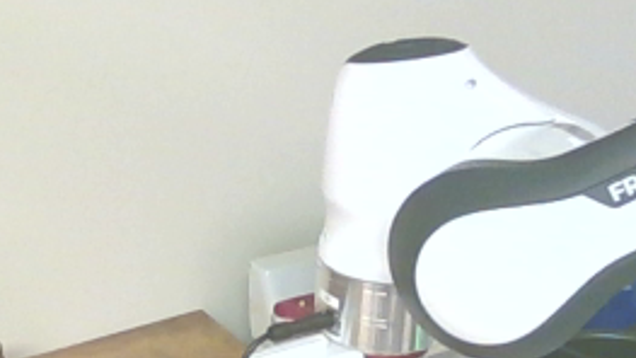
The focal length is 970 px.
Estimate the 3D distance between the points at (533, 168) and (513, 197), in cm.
1.5
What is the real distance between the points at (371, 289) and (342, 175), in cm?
6.8
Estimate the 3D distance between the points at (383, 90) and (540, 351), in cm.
16.5
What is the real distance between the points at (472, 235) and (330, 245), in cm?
15.5
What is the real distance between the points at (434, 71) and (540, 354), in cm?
16.3
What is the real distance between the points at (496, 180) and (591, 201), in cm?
4.2
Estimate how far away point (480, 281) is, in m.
0.433
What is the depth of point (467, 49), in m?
0.529
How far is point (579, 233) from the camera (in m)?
0.417
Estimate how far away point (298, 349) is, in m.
0.582
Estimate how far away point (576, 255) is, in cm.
42.0
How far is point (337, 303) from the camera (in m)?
0.578
